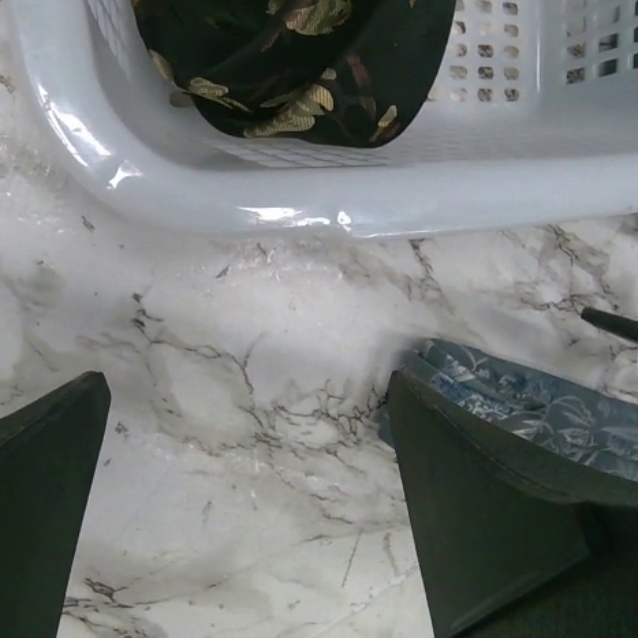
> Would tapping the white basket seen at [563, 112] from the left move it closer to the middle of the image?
No
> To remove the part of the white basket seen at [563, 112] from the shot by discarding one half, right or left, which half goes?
Right
